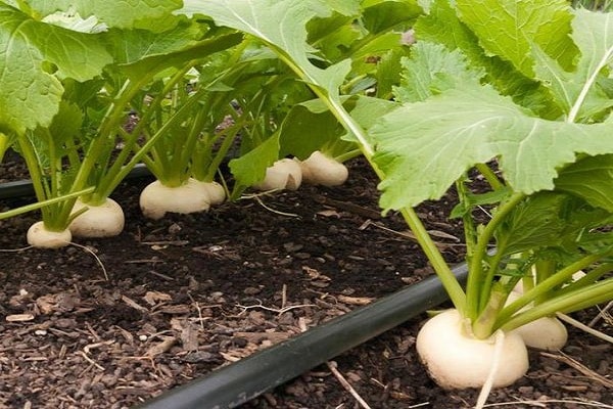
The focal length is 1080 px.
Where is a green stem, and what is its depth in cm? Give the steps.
Pixel: (406, 212)
Edges: (273, 44), (465, 304)
Apparent size = √((465 - 273)² + (304 - 44)²) = 323 px
Actual size ≈ 20.5 cm
Depth = focal length × actual size / apparent size = 1080 × 20.5 / 323 = 68.5 cm
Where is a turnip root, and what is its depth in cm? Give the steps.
Pixel: (468, 354)
Edges: (417, 341), (527, 369)
Apparent size = √((527 - 417)² + (369 - 341)²) = 114 px
Actual size ≈ 7.1 cm
Depth = focal length × actual size / apparent size = 1080 × 7.1 / 114 = 67.3 cm
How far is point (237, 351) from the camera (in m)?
0.71
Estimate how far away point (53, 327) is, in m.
0.73
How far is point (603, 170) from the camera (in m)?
0.59
